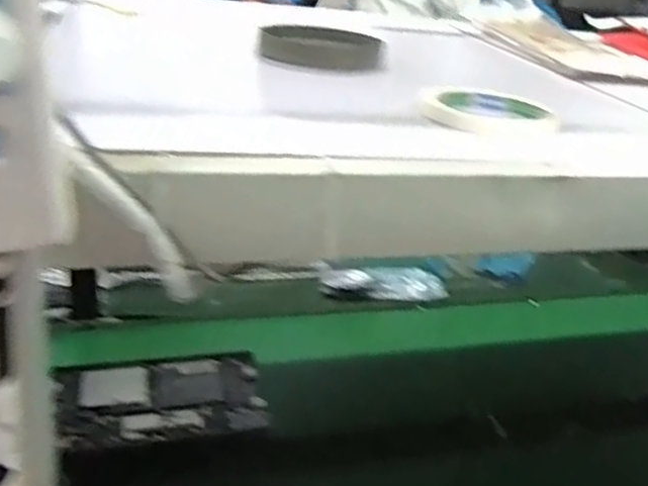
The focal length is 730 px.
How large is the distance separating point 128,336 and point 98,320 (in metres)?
0.05

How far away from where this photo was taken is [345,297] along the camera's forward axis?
4.055ft

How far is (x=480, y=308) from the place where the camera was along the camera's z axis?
4.088ft

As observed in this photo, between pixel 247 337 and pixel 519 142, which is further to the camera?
pixel 247 337

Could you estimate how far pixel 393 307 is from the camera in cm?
123.4

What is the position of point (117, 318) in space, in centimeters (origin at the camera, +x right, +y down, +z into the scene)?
(-30.6, 11.3, 111.9)

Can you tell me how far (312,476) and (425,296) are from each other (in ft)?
1.60

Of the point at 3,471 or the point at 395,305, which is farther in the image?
the point at 395,305

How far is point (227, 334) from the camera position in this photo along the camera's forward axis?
116.4 centimetres

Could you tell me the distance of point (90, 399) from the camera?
0.90 m

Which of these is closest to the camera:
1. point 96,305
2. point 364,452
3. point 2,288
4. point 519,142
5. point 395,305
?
point 2,288

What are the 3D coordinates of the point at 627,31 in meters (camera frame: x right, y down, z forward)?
(0.417, -0.290, 0.962)

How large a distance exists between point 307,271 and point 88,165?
3.074 feet

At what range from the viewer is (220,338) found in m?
1.16

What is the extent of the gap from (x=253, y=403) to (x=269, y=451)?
0.08m

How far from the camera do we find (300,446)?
2.783 ft

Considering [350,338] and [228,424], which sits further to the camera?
[350,338]

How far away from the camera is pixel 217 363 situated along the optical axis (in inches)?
38.77

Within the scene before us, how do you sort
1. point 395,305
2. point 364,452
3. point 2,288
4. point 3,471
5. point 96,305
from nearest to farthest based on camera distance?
point 2,288 < point 3,471 < point 364,452 < point 96,305 < point 395,305

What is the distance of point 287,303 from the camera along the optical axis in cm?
121.8

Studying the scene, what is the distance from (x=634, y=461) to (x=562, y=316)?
25.6 centimetres

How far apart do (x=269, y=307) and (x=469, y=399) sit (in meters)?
0.40

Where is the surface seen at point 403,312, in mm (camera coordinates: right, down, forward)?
(136, 118, 1230)
